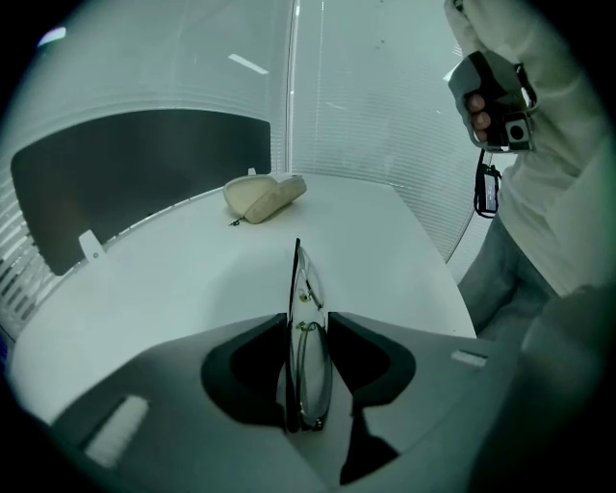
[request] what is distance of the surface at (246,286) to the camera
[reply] Somewhere near 13.3cm.
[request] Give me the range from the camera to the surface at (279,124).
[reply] 65.2cm from the camera.
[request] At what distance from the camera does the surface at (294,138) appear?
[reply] 74.1cm, roughly.
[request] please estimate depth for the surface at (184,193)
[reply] 30.4cm.
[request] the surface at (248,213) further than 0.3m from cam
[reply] No.
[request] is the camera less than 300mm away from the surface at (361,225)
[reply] Yes.
